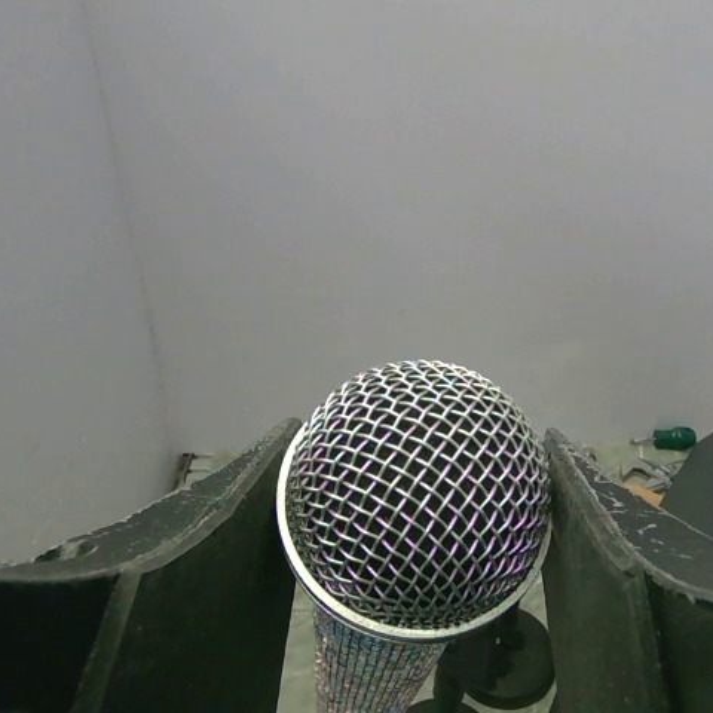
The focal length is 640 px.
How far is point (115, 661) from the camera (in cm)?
6.1
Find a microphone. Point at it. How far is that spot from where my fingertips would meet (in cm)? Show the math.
Where the fingertips would meet: at (428, 436), depth ≈ 14.9 cm
Microphone: at (415, 504), depth ≈ 10.4 cm
Forward = object depth − fingertip depth = 10.4 − 14.9 = -4.5 cm
Right of the fingertips ≈ 0.0 cm
Down from the fingertips ≈ 0.6 cm
Total distance = √(forward² + right² + down²) = √((-4.5)² + 0.0² + 0.6²) = 4.5 cm
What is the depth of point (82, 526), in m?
0.591
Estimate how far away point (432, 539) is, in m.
0.103
